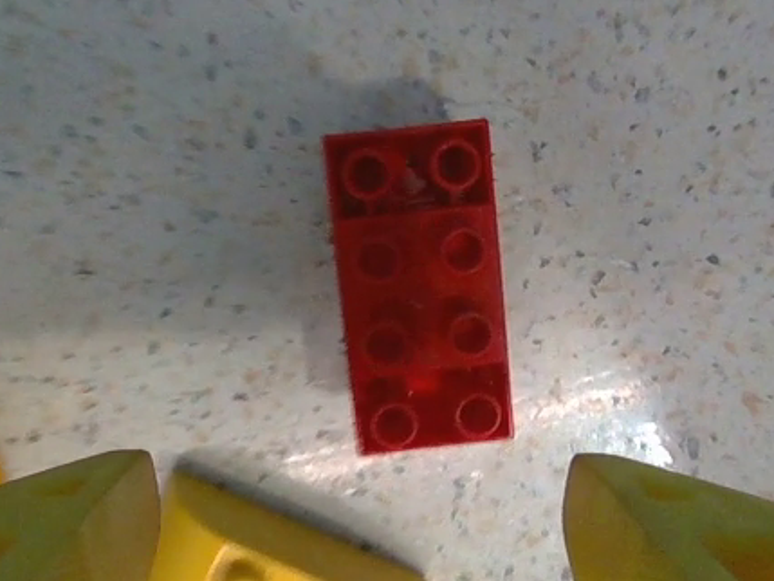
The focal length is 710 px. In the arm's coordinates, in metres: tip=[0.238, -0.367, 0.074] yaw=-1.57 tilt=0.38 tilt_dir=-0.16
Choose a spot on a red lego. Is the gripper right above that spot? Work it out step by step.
Red lego: at (410, 190)
Going straight down, the gripper lands at: (344, 388)
Gap right in the picture ≈ 0.013 m
Gap up in the picture ≈ 0.039 m
Picture right, in the arm's axes = (cos(yaw), sin(yaw)) = (cos(-1.57), sin(-1.57)) = (0.001, -1.000)
Picture up, in the arm's axes = (-sin(yaw), cos(yaw)) = (1.000, 0.001)
Move = gap right * picture right + gap up * picture up = 0.013 * (0.001, -1.000) + 0.039 * (1.000, 0.001) = (0.039, -0.013) m
New position = tip + move = (0.238, -0.367) + (0.039, -0.013) = (0.277, -0.380) m
Distance to move = sqrt(0.039^2 + (-0.013)^2) = 0.041 m
Lined up (within 0.02 m)? 0.041 >= 0.02, so no
